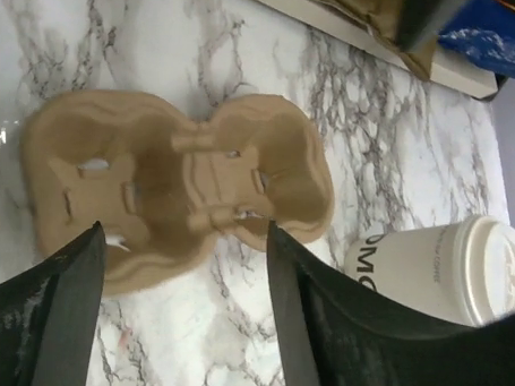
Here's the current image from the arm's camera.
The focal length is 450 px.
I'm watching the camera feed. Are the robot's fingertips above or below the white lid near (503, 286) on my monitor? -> above
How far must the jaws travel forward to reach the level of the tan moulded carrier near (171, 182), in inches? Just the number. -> 3.4
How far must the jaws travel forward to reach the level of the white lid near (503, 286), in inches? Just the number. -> 2.5
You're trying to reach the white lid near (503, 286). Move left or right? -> right
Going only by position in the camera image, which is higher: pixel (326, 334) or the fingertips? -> the fingertips
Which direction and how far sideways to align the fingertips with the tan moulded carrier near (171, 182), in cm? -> 1.2 to the left
